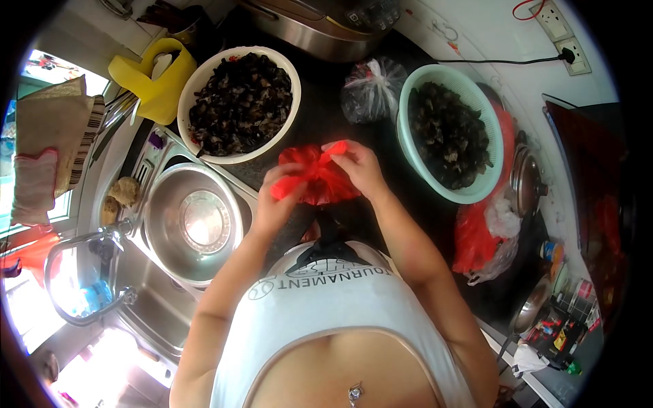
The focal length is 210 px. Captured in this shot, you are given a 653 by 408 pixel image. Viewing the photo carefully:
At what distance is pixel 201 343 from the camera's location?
0.204 m

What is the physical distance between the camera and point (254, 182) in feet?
1.510

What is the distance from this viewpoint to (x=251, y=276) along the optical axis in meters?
0.344

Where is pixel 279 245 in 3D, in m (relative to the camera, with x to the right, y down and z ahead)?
(-0.081, 0.094, 0.479)

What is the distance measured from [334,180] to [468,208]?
15.27 inches

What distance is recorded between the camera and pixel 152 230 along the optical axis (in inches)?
18.43

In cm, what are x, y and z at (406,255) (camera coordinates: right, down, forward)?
(15.9, 8.6, 32.9)

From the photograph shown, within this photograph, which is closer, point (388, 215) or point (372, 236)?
point (388, 215)

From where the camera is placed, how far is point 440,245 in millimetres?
603

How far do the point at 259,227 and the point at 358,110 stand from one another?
0.317 meters

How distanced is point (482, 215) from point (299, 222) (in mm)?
483

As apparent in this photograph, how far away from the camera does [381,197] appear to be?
338 millimetres

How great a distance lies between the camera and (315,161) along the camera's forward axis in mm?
400

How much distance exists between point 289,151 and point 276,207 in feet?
0.486

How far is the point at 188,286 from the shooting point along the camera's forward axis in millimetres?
468

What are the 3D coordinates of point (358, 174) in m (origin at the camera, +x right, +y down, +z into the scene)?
(0.072, -0.051, 0.334)

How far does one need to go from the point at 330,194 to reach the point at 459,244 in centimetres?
37.4

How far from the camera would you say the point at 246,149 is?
402 millimetres

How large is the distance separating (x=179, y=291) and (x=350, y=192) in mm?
737
